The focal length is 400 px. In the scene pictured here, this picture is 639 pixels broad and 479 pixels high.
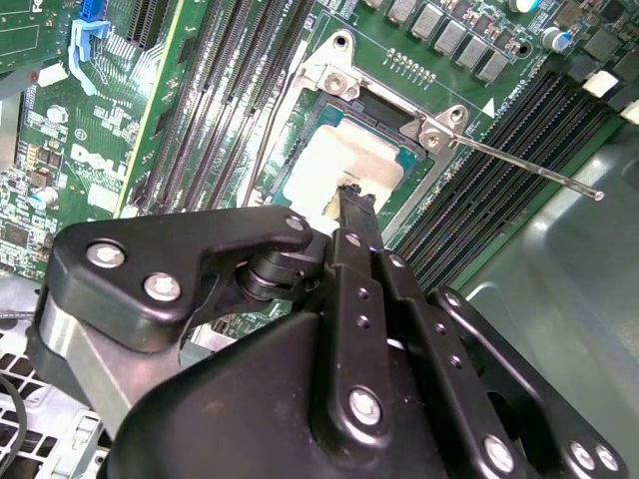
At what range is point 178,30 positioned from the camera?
12.4 centimetres

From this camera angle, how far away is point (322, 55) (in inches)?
5.94

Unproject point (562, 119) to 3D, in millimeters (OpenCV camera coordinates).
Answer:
(100, -49, 161)

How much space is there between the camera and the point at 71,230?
7.2 cm

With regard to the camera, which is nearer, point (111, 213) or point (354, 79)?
point (354, 79)

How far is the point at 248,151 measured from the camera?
173 mm

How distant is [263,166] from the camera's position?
0.177 meters

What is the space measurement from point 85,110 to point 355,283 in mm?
145

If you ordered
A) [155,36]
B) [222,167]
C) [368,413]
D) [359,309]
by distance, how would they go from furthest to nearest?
[222,167] → [155,36] → [359,309] → [368,413]

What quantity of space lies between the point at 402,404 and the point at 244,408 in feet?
0.111

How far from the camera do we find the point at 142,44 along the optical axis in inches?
5.68

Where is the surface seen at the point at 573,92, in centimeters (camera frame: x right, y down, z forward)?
(10.1, -5.7, 15.4)

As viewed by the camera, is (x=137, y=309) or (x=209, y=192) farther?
(x=209, y=192)

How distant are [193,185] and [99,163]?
0.146 ft

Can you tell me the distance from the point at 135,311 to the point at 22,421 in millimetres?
219

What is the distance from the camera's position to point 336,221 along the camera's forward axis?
5.89 inches

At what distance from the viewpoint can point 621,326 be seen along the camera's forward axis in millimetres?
135

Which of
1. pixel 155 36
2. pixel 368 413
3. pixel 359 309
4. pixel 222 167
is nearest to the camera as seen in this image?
pixel 368 413

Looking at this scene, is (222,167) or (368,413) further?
(222,167)

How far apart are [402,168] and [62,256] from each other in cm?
13.4

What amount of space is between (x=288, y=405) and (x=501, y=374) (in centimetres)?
6.5

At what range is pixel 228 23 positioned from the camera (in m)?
0.145

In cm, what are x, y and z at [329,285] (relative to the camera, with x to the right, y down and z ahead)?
(0.3, 1.2, 9.7)
